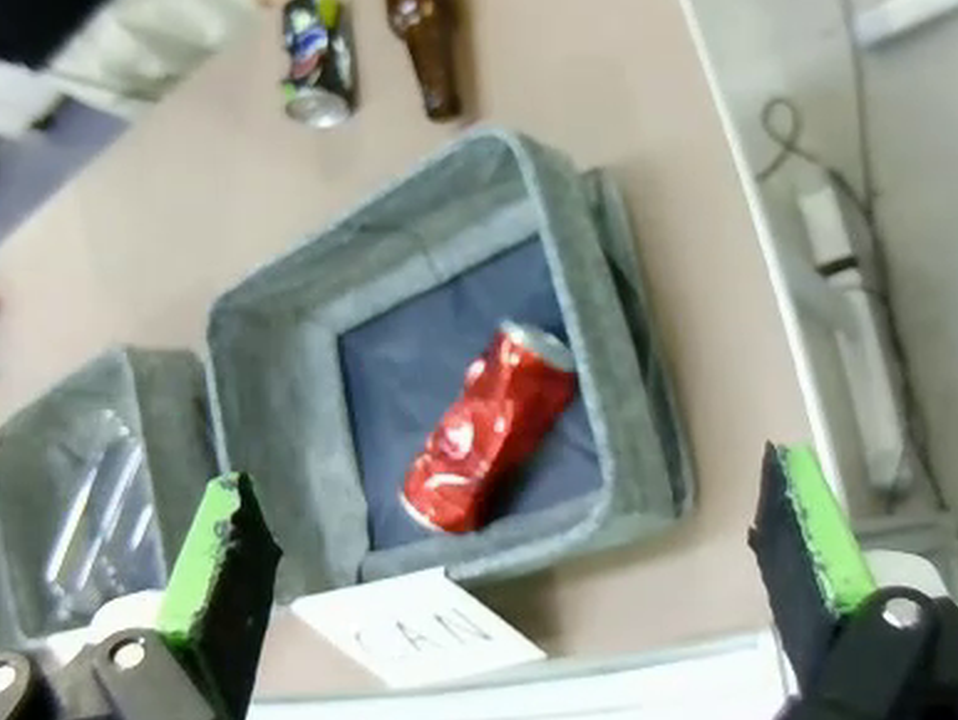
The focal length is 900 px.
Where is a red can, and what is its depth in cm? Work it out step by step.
Position in the image: (519, 388)
Opposite edges: (420, 520), (553, 338)
Size in the image = sqrt((553 - 420)**2 + (520 - 338)**2) = 225 px
True size ~ 13.4 cm
Distance = focal length * true size / size in the image = 900 * 13.4 / 225 = 53.6 cm
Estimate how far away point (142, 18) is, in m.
0.975
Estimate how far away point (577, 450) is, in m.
0.519
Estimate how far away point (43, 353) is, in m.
0.976
